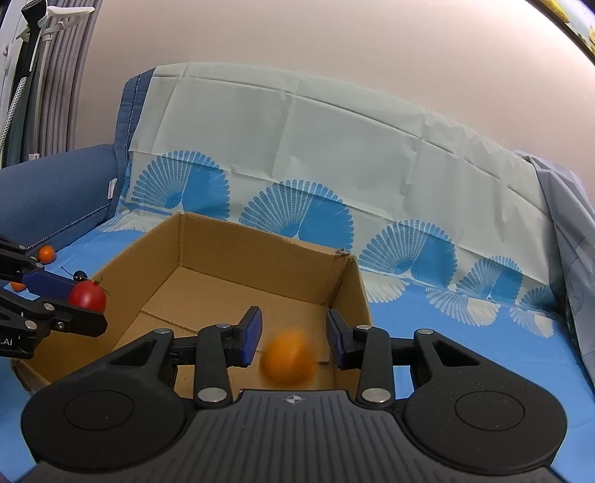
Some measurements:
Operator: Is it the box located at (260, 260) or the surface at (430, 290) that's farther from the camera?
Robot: surface at (430, 290)
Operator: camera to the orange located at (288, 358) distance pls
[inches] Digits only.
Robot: 5.0
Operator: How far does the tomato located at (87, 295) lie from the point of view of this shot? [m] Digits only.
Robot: 0.149
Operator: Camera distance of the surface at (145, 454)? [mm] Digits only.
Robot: 35
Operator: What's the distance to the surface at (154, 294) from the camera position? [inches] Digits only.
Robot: 14.7
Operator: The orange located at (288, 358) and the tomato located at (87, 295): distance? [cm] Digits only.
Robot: 14.2
